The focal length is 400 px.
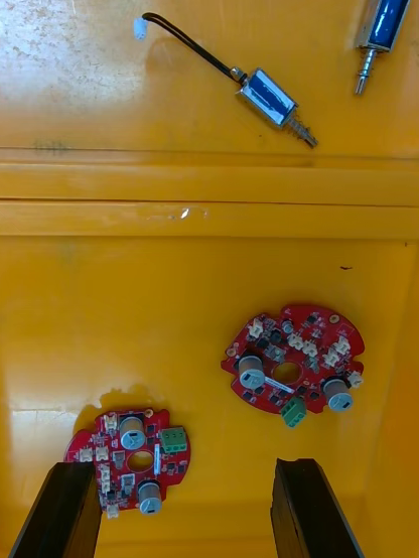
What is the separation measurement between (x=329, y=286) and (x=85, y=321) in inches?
6.35

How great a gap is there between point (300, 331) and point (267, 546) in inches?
8.12

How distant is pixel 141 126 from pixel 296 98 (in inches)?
3.47

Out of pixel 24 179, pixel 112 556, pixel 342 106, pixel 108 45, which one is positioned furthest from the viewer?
pixel 112 556

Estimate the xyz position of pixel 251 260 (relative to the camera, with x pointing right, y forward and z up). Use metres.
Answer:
(0.026, 0.251, 0.012)

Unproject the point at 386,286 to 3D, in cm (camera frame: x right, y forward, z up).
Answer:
(11.7, 26.8, -0.5)

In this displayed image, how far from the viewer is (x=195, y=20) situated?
0.207m

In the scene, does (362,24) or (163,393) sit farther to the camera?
(163,393)

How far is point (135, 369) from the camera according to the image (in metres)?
0.268

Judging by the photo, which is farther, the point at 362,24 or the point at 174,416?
the point at 174,416

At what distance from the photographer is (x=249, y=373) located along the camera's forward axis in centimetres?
25.1

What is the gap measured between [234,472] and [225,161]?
23.3 centimetres

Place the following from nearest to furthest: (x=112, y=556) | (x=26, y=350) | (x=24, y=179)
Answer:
(x=24, y=179) < (x=26, y=350) < (x=112, y=556)

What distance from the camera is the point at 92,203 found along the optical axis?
0.553 ft

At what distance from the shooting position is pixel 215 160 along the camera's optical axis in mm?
221

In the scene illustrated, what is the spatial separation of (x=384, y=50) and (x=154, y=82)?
0.122 m

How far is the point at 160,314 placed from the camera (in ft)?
0.841

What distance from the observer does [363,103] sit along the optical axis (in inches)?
9.03

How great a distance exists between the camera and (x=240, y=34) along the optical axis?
21.2 centimetres

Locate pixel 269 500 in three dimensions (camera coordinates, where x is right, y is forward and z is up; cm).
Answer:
(4.9, 31.9, -18.0)

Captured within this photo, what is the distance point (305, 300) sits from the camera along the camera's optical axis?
26.4 centimetres

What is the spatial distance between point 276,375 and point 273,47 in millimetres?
201

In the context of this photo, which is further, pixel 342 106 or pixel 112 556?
pixel 112 556
